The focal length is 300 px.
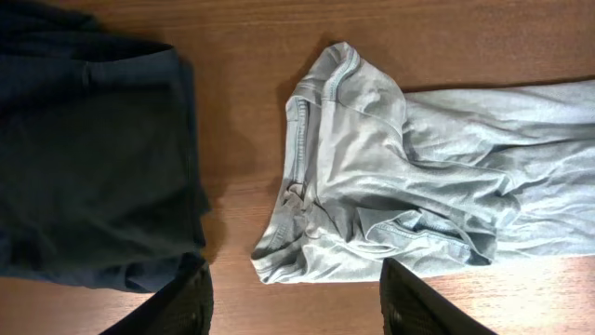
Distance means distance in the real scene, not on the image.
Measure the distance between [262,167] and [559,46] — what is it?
30.5 cm

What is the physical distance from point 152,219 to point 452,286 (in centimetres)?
31.5

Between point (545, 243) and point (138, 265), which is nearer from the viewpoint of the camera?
point (138, 265)

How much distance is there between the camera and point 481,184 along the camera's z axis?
0.301 metres

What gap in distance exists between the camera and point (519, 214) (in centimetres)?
30.9

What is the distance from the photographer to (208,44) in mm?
289

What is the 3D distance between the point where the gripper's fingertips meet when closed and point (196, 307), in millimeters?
30

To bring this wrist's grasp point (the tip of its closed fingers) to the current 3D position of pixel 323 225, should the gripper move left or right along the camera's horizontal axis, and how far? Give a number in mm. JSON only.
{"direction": "right", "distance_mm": 26}

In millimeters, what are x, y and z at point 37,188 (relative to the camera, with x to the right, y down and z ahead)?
(-210, 16, 241)

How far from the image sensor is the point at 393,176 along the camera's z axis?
0.967ft

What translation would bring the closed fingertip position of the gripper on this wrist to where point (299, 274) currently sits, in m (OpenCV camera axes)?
(0.002, 0.078, 0.221)

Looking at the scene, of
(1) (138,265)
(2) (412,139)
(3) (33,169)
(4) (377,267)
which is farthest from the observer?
(4) (377,267)

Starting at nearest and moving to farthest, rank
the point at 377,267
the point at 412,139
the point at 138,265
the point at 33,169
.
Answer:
1. the point at 33,169
2. the point at 138,265
3. the point at 412,139
4. the point at 377,267

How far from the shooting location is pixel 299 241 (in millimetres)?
318

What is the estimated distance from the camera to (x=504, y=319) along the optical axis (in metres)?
0.337

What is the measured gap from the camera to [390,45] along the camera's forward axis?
0.935 ft

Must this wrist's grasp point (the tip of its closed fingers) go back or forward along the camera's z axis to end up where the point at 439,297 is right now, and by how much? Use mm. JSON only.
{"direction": "back", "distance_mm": 26}

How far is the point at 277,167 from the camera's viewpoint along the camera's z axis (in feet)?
1.020

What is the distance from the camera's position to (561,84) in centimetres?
28.7

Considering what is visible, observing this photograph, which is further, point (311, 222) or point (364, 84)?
point (311, 222)

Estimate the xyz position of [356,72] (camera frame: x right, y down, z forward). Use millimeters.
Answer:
(52, -87, 273)

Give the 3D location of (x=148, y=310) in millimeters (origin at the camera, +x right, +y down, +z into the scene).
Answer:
(-32, 30, 64)

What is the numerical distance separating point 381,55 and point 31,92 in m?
0.311

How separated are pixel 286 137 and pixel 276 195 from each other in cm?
6.3

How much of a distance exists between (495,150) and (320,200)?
18.3cm

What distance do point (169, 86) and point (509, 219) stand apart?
0.356 meters

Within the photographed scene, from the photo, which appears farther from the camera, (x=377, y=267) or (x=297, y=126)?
(x=377, y=267)
